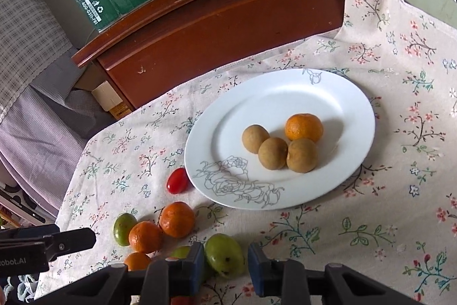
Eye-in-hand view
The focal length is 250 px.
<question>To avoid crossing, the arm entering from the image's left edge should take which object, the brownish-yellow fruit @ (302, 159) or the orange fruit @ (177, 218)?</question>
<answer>The orange fruit</answer>
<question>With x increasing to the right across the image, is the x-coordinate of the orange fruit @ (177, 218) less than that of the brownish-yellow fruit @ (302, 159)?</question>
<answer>Yes</answer>
